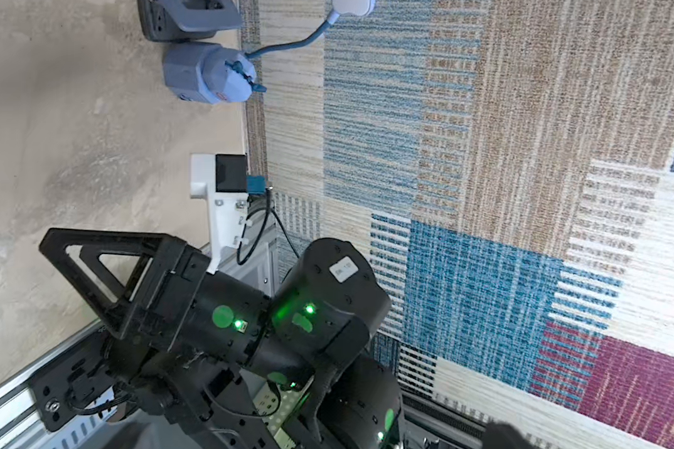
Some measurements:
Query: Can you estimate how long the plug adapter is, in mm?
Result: 104 mm
